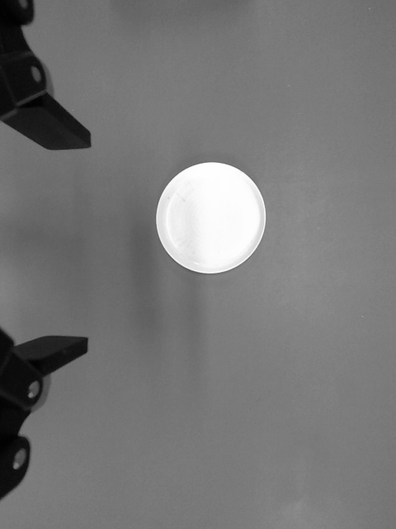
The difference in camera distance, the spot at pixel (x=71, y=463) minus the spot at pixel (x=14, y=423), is 50.1 centimeters.
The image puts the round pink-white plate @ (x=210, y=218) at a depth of 55.1 centimeters.
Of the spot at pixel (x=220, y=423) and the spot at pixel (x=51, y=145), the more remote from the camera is the spot at pixel (x=220, y=423).
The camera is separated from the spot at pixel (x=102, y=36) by 57.1 centimeters.
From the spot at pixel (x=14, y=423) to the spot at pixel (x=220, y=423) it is 52.0 centimeters.
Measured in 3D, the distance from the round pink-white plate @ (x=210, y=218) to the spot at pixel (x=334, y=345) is 29.7 centimeters.
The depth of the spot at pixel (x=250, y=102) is 53.6 centimeters.
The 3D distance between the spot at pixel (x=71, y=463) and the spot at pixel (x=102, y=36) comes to 79.3 centimeters.
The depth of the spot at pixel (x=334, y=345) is 52.6 centimeters.
